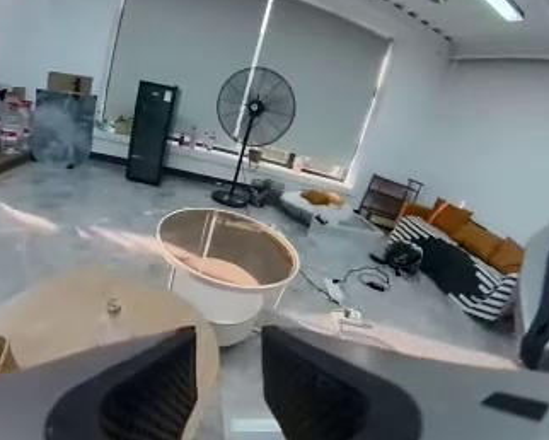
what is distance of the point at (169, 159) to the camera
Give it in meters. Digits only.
3.084

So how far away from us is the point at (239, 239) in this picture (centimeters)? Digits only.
140.5

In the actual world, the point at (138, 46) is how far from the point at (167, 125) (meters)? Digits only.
1.369

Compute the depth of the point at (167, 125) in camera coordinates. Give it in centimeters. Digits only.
242.7

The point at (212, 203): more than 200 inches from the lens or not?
nope

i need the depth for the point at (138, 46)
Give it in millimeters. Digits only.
2567

